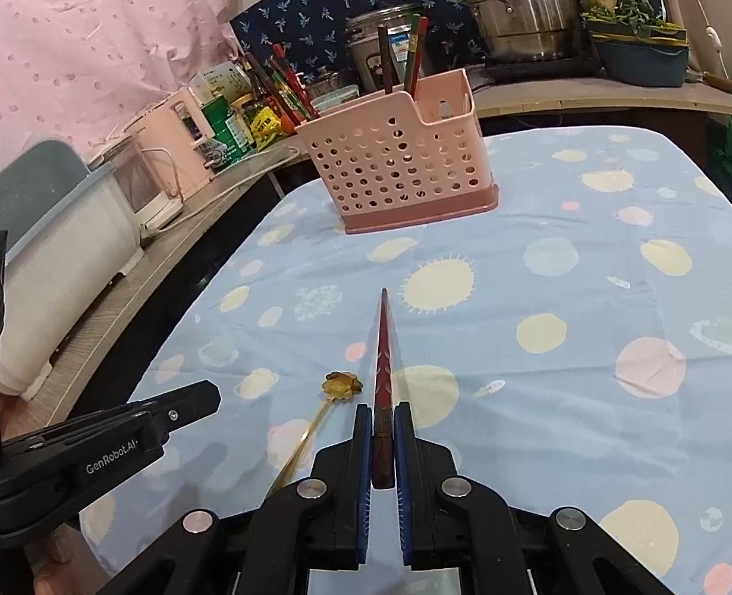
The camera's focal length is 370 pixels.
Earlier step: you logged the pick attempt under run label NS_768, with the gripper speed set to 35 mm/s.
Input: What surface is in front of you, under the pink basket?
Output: A table with a light blue patterned tablecloth
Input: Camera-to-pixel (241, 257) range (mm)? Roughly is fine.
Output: roughly 527 millimeters
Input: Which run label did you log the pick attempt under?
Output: NS_768
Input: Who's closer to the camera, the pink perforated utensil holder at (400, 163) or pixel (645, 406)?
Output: pixel (645, 406)
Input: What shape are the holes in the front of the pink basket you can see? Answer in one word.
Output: Round
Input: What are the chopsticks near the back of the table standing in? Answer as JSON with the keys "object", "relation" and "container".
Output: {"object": "chopsticks", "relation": "in", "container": "pink basket"}
